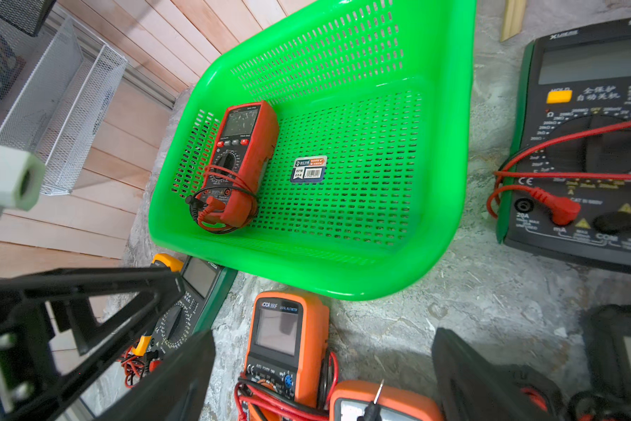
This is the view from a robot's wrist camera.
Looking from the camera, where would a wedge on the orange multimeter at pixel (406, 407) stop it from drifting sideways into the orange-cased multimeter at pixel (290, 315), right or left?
left
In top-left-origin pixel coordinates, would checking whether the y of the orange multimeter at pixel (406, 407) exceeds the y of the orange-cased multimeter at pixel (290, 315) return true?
yes
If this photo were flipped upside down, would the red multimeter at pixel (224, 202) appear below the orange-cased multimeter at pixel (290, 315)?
yes
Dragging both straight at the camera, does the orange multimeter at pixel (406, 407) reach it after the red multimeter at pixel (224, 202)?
no
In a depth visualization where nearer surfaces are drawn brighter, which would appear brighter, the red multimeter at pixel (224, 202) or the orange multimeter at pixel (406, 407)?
the orange multimeter
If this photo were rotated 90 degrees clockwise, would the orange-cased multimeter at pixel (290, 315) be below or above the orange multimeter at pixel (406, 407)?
above
